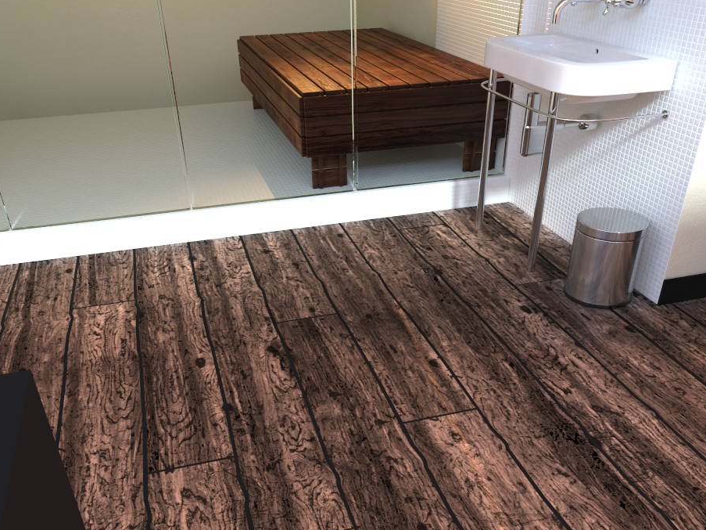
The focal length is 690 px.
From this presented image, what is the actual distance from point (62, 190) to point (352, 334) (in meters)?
1.27

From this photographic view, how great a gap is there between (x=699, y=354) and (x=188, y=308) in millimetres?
1594

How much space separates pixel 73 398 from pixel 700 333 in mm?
1854

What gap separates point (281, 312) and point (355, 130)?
0.94 metres

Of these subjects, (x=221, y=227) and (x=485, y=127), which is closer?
(x=485, y=127)

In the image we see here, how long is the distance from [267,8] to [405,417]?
61.6 inches

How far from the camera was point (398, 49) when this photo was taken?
8.91 ft

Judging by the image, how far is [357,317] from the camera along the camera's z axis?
2247 millimetres

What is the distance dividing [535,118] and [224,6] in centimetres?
115

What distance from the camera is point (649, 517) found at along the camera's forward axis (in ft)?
4.89

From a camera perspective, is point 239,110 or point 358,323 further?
point 239,110

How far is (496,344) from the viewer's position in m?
2.09

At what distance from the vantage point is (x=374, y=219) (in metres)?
2.99

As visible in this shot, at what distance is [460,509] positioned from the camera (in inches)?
59.7

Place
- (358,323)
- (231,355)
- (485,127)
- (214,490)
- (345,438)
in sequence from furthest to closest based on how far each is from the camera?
(485,127), (358,323), (231,355), (345,438), (214,490)

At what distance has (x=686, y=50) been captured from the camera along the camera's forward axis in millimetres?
2025

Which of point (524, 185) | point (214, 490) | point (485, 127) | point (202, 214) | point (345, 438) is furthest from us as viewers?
point (524, 185)

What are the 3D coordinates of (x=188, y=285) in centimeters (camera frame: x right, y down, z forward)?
(-59, 7, 247)

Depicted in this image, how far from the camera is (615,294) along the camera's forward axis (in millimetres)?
2248

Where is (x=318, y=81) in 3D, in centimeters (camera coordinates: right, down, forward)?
(-13, -70, 268)

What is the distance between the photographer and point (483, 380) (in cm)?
193

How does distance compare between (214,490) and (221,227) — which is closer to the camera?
(214,490)

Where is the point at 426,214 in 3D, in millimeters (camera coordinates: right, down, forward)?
(321, -222, 3043)
